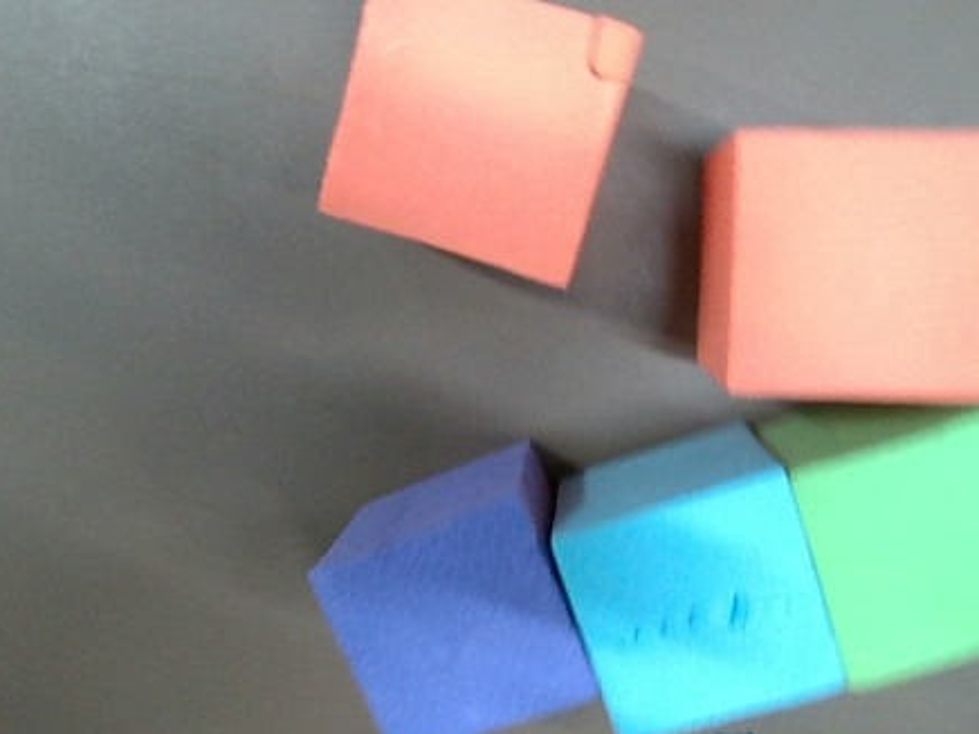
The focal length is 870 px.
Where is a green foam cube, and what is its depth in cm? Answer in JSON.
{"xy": [932, 508], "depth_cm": 20.0}
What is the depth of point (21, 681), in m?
0.304
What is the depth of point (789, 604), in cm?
20.9
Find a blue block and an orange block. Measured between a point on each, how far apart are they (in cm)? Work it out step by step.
Blue block: at (679, 542), depth ≈ 20.9 cm
Orange block: at (483, 99), depth ≈ 19.4 cm
Gap across the image ≈ 11.1 cm
Depth gap = 20.9 - 19.4 = 1.5 cm
Straight-line distance = sqrt(gap across the image^2 + depth gap^2) = sqrt(11.1^2 + 1.5^2) = 11.2 cm
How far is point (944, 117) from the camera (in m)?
0.240
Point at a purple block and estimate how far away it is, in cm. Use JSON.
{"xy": [438, 593], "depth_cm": 22.1}
